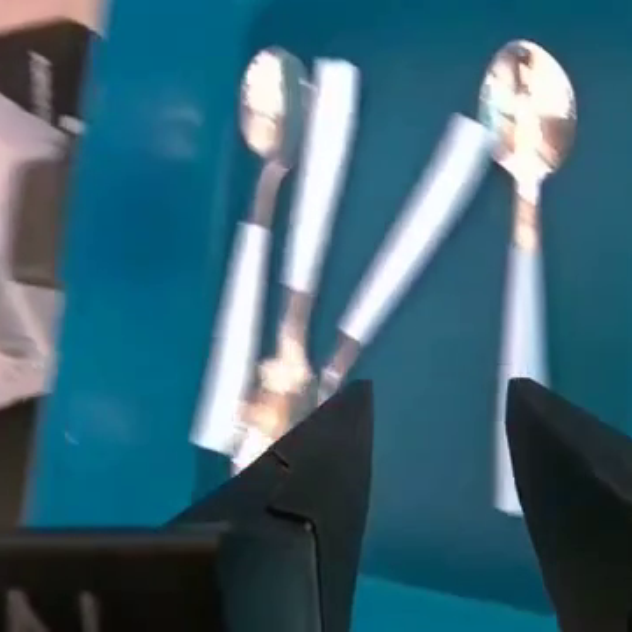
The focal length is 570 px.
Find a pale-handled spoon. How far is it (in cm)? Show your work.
Position in the image: (271, 104)
Opposite edges: (223, 451), (280, 49)
Size in the image = sqrt((280 - 223)^2 + (451 - 49)^2) = 406 px
Actual size: about 16.1 cm
Distance = focal length * actual size / size in the image = 570 * 16.1 / 406 = 22.6 cm
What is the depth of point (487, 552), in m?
0.21
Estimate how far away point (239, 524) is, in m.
0.06
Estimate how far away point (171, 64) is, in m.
0.21
